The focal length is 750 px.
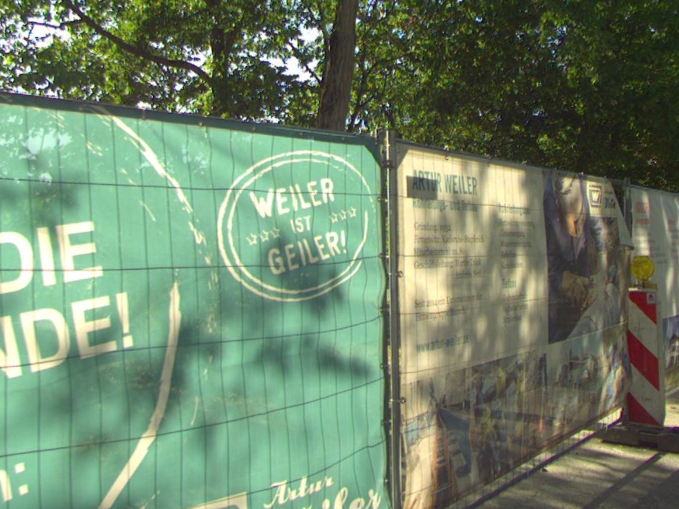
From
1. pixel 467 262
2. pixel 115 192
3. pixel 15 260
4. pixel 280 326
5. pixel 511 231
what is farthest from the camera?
pixel 280 326

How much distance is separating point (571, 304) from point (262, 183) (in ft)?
9.33

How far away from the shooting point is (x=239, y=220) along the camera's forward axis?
9.23 feet

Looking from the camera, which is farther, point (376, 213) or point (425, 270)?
point (425, 270)

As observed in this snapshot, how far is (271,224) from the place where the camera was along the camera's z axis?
293 cm

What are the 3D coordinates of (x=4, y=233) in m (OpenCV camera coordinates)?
(-1.00, -0.06, 2.16)

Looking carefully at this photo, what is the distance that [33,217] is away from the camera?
2242 mm

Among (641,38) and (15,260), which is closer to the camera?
(15,260)

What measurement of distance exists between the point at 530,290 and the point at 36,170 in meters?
3.16

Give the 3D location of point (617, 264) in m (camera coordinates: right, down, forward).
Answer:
(2.06, 0.07, 5.87)

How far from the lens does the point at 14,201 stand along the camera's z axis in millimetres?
2181

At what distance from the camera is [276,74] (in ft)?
52.8

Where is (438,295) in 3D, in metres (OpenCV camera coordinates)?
(0.47, 0.19, 3.73)

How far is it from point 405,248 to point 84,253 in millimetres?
1638

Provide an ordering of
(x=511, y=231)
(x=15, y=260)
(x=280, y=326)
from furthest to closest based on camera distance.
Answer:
1. (x=280, y=326)
2. (x=511, y=231)
3. (x=15, y=260)

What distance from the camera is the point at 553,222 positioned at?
4.90 m

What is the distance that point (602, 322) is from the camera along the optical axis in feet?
19.5

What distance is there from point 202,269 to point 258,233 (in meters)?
0.29

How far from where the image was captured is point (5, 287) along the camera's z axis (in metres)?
2.14

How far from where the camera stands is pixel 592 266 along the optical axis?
213 inches

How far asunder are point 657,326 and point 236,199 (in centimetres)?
447

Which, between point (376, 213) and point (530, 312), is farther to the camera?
point (530, 312)

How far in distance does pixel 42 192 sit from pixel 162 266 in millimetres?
481
